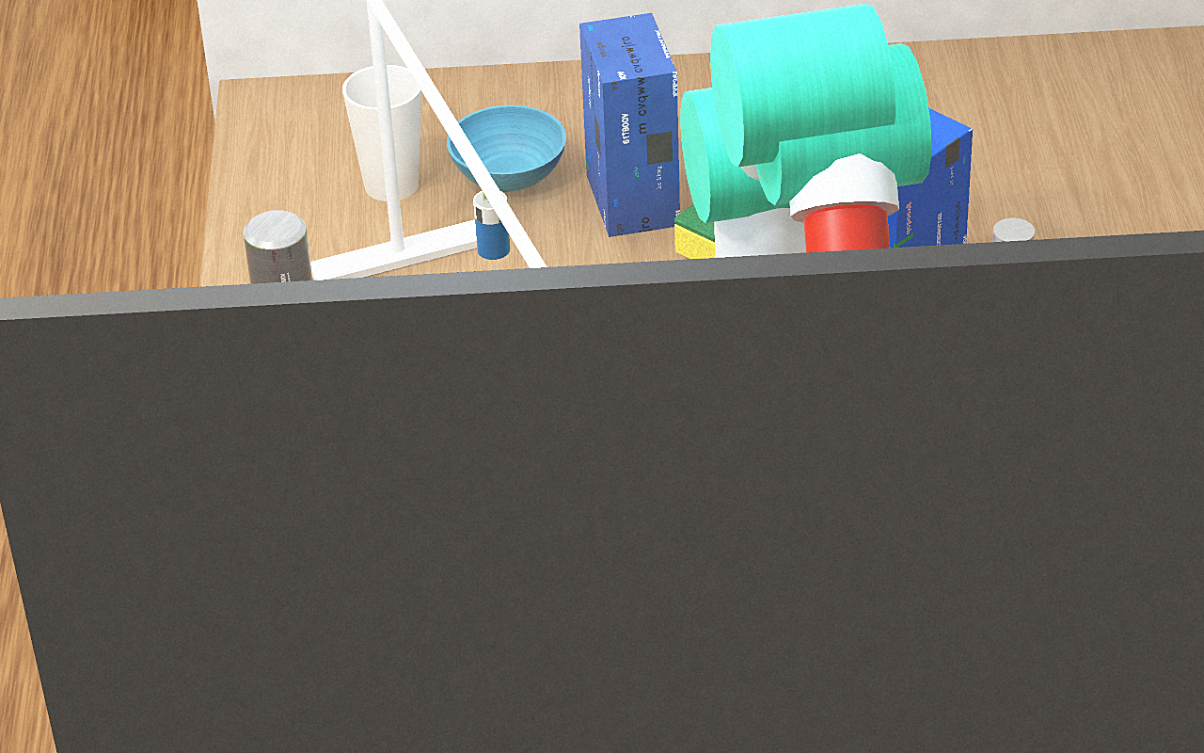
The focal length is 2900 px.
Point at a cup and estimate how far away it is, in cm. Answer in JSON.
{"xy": [370, 128], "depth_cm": 262.0}
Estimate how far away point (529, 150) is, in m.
2.722
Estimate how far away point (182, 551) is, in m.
1.713
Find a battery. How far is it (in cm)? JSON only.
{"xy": [489, 230], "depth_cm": 225.2}
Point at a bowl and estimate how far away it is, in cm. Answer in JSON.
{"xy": [512, 145], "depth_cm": 272.7}
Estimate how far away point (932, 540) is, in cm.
173.6
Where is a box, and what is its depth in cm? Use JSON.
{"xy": [630, 123], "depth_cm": 255.3}
